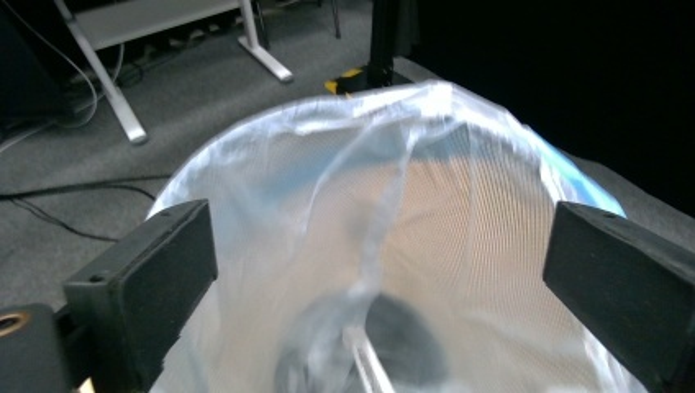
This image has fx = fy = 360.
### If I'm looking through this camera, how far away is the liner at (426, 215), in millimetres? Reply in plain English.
The z-distance from the camera to the liner at (426, 215) is 295mm.

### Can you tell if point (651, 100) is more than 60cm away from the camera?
Yes

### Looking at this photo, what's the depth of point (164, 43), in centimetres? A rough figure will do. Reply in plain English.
The depth of point (164, 43) is 203cm.

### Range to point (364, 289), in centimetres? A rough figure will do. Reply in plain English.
From where the picture was taken, point (364, 289) is about 38cm away.

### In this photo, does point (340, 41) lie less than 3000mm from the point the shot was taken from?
Yes

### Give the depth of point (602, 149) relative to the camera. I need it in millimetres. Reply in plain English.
In this image, the depth of point (602, 149) is roughly 1302mm.

